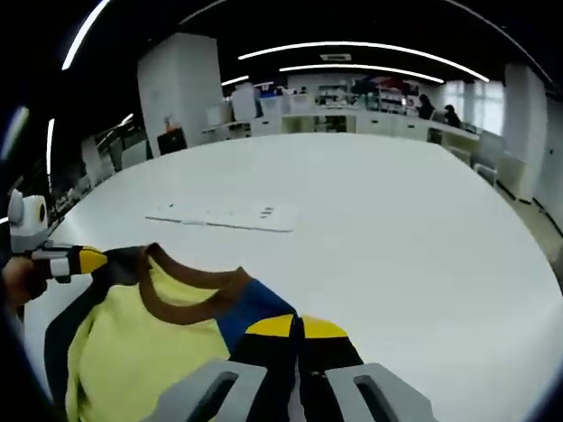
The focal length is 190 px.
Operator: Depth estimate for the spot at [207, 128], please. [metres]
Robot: About 2.301 metres
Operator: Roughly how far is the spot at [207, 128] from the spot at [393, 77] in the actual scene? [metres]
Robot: About 4.906 metres
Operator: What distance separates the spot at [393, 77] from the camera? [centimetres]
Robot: About 360.6 centimetres
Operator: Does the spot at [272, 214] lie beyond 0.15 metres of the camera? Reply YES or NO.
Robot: YES
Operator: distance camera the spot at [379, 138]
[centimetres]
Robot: About 59.5 centimetres
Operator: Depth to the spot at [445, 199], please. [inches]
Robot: About 8.7 inches
